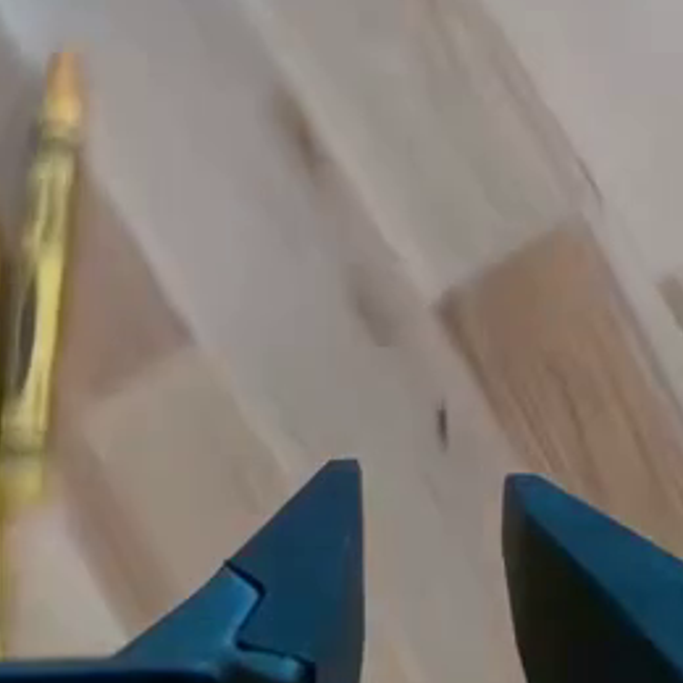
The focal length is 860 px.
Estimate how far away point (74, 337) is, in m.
0.17
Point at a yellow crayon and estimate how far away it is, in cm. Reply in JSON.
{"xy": [45, 248], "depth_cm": 16.9}
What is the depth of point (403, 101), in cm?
17.8
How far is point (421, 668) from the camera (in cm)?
17.8
